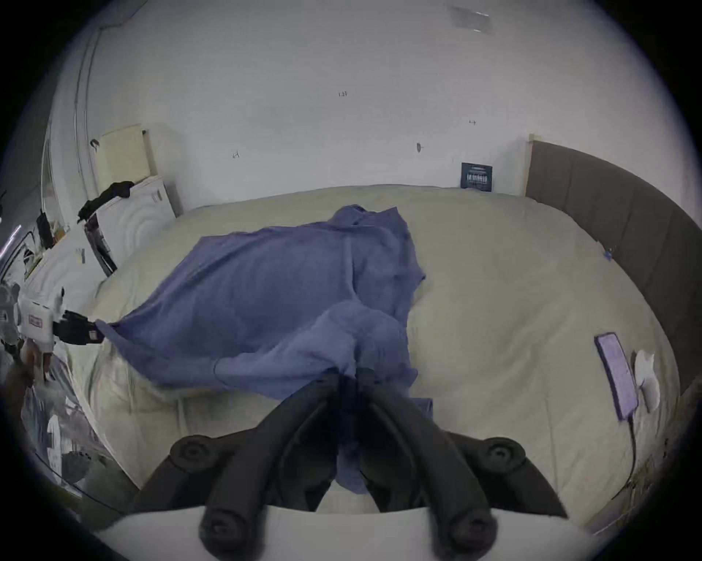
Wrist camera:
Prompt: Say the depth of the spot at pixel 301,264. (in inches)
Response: 14.7

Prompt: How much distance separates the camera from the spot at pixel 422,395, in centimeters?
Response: 19.3

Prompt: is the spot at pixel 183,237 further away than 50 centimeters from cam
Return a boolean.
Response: True

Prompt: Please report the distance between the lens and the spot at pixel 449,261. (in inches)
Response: 14.4

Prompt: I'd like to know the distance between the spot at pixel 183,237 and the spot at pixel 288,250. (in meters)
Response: 0.606

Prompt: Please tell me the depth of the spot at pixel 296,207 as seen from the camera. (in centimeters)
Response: 71.0

